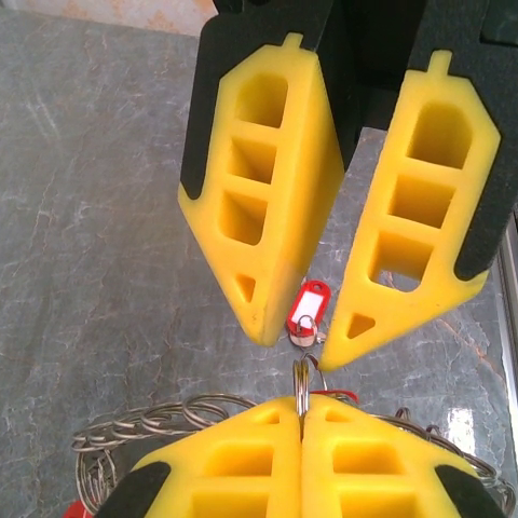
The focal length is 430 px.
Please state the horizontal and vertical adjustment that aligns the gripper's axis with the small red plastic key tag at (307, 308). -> In the gripper's own frame, pointing the fingers straight at the small red plastic key tag at (307, 308) calls for a shift of 0.4 cm right and 8.4 cm down.
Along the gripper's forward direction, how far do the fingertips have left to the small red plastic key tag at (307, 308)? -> The small red plastic key tag at (307, 308) is 17.9 cm ahead.
